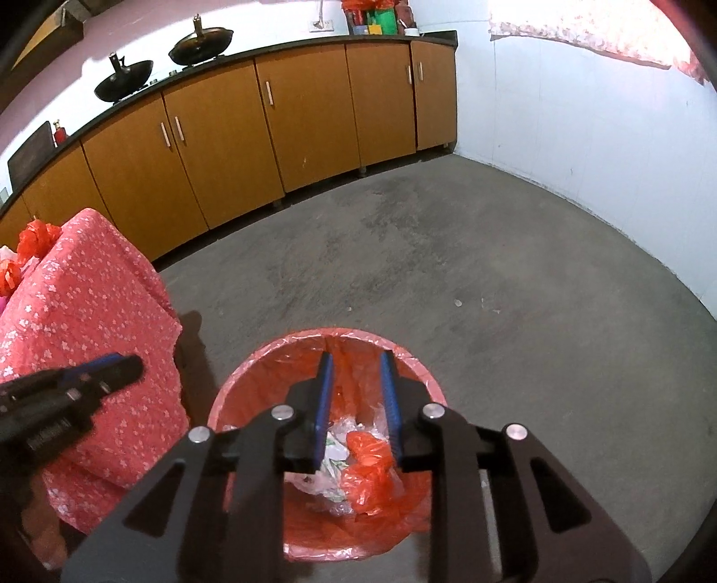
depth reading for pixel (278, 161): 43 in
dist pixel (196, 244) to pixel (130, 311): 35 in
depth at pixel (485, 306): 28 in
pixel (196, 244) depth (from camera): 45 in
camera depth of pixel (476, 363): 23 in
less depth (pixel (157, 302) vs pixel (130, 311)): pixel (130, 311)
